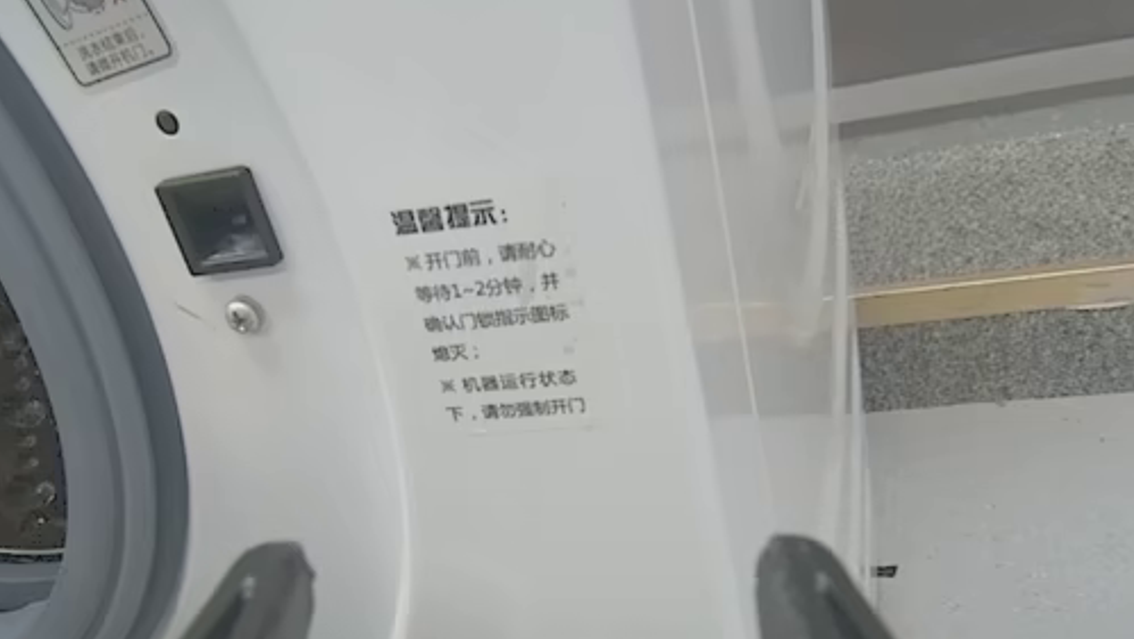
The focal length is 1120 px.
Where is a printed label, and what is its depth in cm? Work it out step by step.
Location: (505, 349)
Endpoints: (409, 324), (585, 303)
Apparent span = sqrt((585 - 409)^2 + (324 - 303)^2) = 177 px
Physical span ≈ 3.6 cm
Depth = focal length * physical span / apparent span = 1120 * 3.6 / 177 = 22.8 cm
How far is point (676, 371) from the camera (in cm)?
21.7
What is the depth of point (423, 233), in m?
0.21
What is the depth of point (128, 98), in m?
0.23
